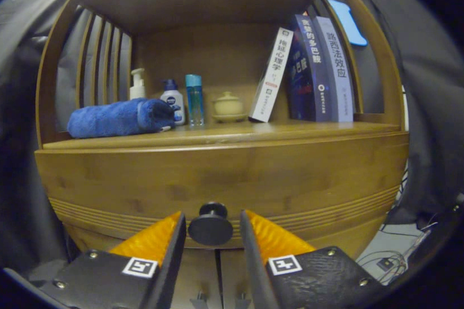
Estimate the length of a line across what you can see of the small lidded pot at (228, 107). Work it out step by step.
True span ≈ 6.8 cm
Edge pixels: (213, 107), (243, 107)
Span in the image = 243 - 213 = 30 px
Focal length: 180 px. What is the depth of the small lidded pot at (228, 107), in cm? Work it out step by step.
Depth = focal length * true span / span in the image = 180 * 6.8 / 30 = 40.8 cm
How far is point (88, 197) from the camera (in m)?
0.18
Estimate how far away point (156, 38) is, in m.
0.49
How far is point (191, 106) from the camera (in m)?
0.45
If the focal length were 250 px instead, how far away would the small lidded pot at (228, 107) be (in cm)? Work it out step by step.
Depth = focal length * true span / span in the image = 250 * 6.8 / 30 = 56.7 cm
